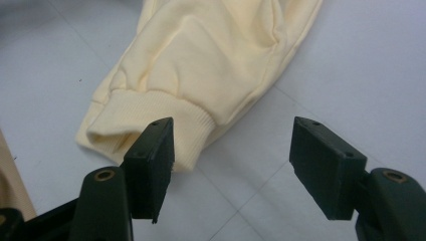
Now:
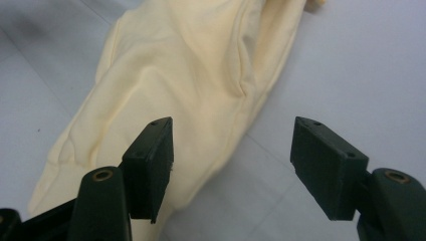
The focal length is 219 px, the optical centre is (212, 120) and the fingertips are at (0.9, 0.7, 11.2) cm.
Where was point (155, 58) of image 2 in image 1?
[195, 8]
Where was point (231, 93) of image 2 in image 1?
[263, 44]
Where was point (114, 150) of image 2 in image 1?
[161, 79]
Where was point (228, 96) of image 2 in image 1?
[260, 47]
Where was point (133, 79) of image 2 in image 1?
[175, 24]
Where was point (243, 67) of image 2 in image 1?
[276, 18]
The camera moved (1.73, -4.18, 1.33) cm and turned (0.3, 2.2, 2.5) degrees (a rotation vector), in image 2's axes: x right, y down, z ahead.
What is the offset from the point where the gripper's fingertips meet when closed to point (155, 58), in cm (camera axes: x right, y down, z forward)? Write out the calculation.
Same point in image 1: (195, 8)
Lens distortion: small
With the camera's turn undone = (195, 8) rotated by (-0.3, -2.2, -2.5) degrees = (182, 10)
Disparity in y = 10 - 58 = -48 px
Pixels from centre = 10 - 120 = -110 px
Depth = (focal length * move down - pixels from centre * move ahead) / disparity = (219 * (-4.18) - (-110) * 1.33) / (-48) = (-915.42 - (-146.3)) / (-48) = -769.12 / (-48) = 16.0 cm
Right of the camera = (x - centre x) * depth / focal length = (155 - 212) * 16.0 / 219 = -4.2 cm
Down from the camera = (y - centre y) * depth / focal length = (58 - 120) * 16.0 / 219 = -4.5 cm
Offset = (right, down, depth) - fingertips = (-4.2, -4.5, 16.0) - (0.9, 0.7, 11.2) = (-5.1, -5.2, 4.8) cm
Between the fingers? no
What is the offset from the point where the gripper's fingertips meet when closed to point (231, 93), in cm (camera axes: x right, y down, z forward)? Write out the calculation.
Same point in image 1: (263, 44)
Lens distortion: small
With the camera's turn undone = (263, 44) rotated by (-0.3, -2.2, -2.5) degrees = (251, 44)
Disparity in y = 44 - 93 = -49 px
Pixels from centre = 44 - 120 = -76 px
Depth = (focal length * move down - pixels from centre * move ahead) / disparity = (219 * (-4.18) - (-76) * 1.33) / (-49) = (-915.42 - (-101.08)) / (-49) = -814.34 / (-49) = 16.6 cm
Right of the camera = (x - centre x) * depth / focal length = (231 - 212) * 16.6 / 219 = 1.4 cm
Down from the camera = (y - centre y) * depth / focal length = (93 - 120) * 16.6 / 219 = -2.0 cm
Offset = (right, down, depth) - fingertips = (1.4, -2.0, 16.6) - (0.9, 0.7, 11.2) = (0.5, -2.7, 5.4) cm
Between the fingers? no
